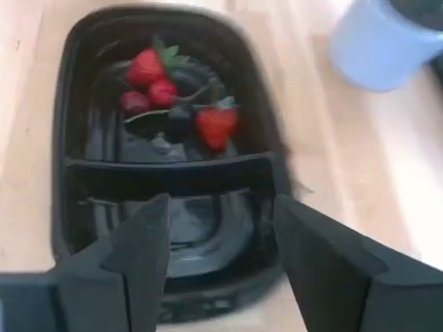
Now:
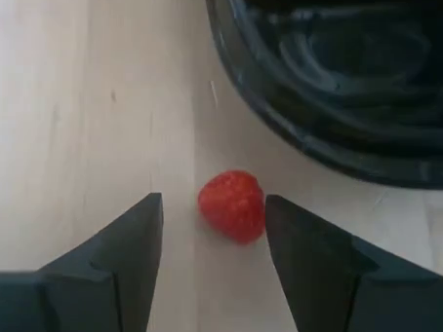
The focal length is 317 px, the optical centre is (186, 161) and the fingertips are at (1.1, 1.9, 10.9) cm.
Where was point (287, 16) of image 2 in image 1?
[101, 196]
